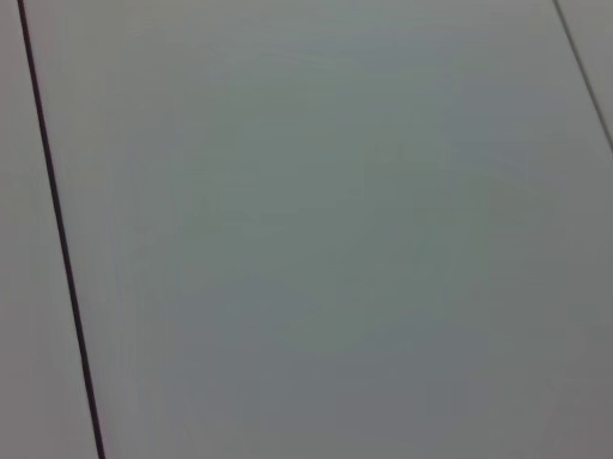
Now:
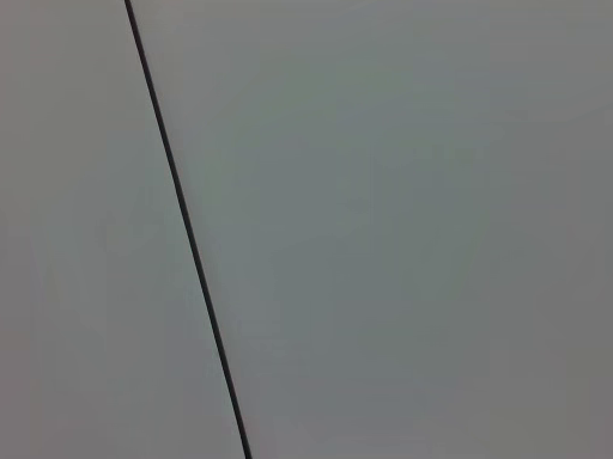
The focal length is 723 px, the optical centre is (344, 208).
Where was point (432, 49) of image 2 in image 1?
[361, 215]
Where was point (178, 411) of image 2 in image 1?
out of view
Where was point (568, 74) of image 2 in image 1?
[495, 243]
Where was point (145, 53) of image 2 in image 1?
[62, 213]
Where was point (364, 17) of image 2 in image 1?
[294, 181]
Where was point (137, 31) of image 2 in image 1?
[55, 191]
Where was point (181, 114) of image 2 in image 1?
[94, 277]
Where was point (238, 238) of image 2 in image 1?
[145, 415]
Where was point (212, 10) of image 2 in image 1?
[137, 170]
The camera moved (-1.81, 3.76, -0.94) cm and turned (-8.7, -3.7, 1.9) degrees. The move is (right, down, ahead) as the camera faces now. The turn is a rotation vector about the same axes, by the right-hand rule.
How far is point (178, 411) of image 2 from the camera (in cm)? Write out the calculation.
Same point in image 1: out of view, so can't triangulate
Depth: about 41.2 cm
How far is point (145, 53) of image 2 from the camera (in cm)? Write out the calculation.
Same point in image 1: (62, 213)
Lens distortion: small
Without the rotation = (62, 213) rotated by (8.7, 3.7, -1.9) degrees = (111, 112)
Disparity in y = 112 - 53 = 59 px
Pixels from centre = 112 - 208 = -96 px
Depth = (focal length * move down - pixels from centre * move ahead) / disparity = (723 * 3.76 - (-96) * (-0.94)) / 59 = (2718.48 - 90.24) / 59 = 2628.24 / 59 = 44.5 cm
